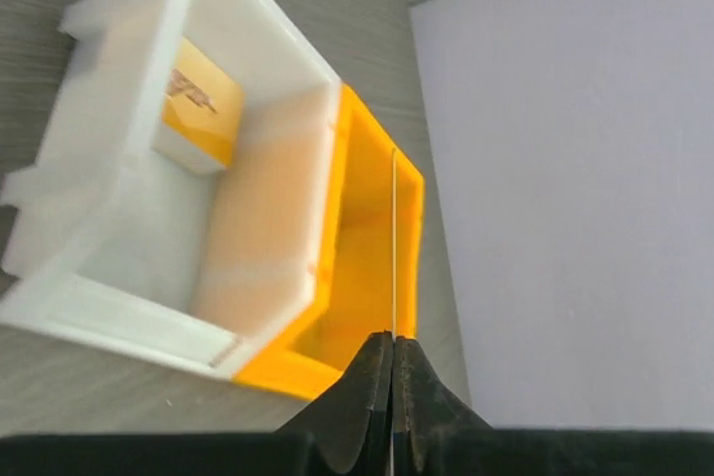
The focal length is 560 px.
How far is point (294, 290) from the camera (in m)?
0.289
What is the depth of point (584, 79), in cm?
62.4
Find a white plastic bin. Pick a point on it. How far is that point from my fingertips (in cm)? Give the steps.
Where the fingertips would meet: pixel (387, 348), depth ≈ 14.9 cm
White plastic bin: pixel (119, 220), depth ≈ 20.1 cm
Forward = object depth − fingertip depth = 20.1 − 14.9 = 5.2 cm
Right of the fingertips ≈ -9.8 cm
Down from the fingertips ≈ -4.0 cm
Distance = √(forward² + right² + down²) = √(5.2² + (-9.8)² + (-4.0)²) = 11.8 cm
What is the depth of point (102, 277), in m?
0.265
